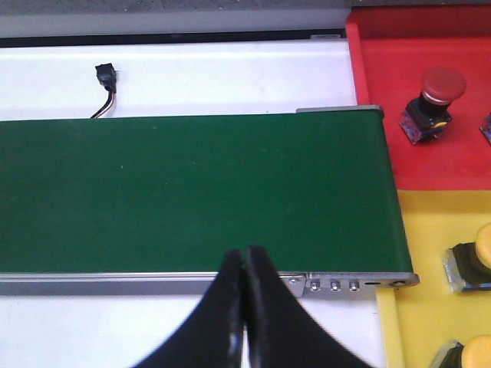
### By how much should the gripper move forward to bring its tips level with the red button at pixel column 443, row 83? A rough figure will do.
Close to 253 millimeters.

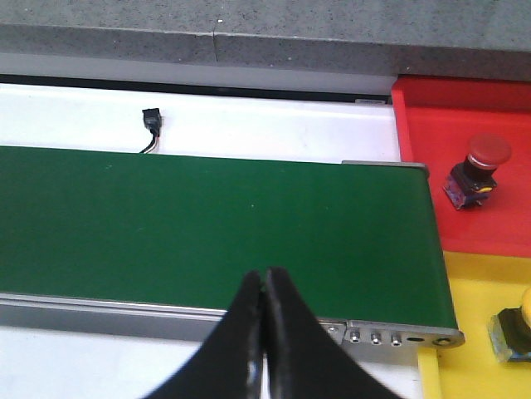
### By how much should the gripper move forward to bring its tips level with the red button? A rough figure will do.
Close to 268 millimeters.

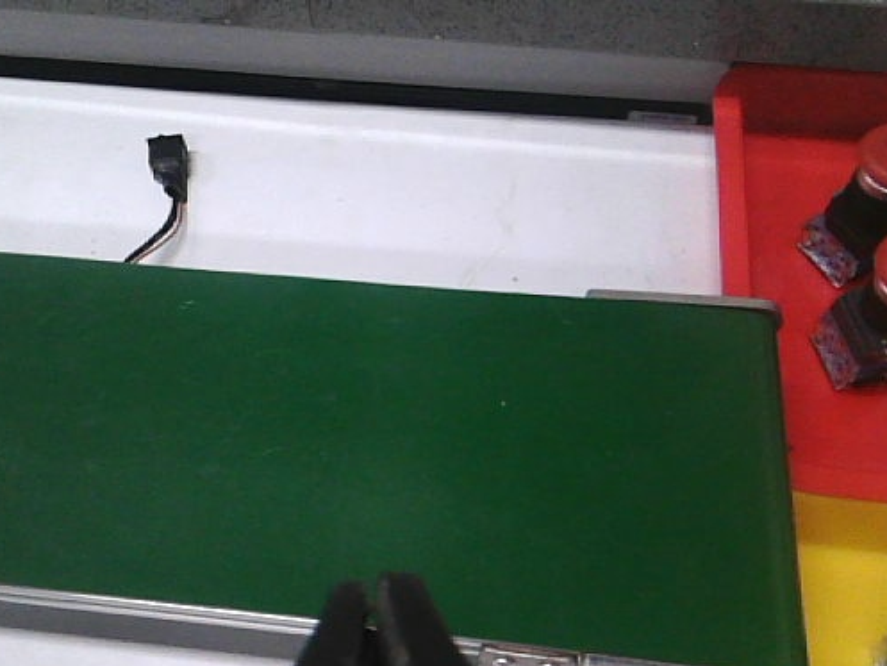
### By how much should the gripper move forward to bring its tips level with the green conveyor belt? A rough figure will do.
Close to 223 millimeters.

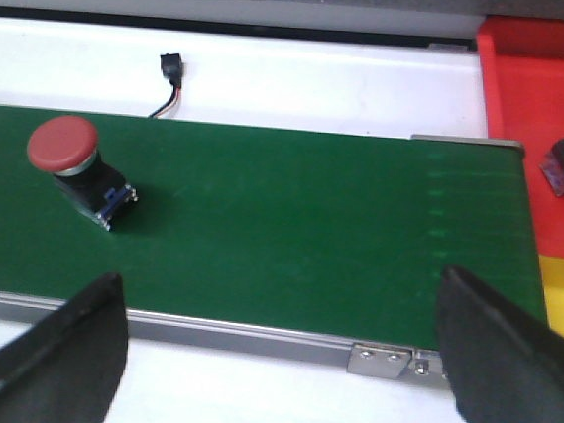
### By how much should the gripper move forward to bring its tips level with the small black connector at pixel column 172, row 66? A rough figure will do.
Close to 390 millimeters.

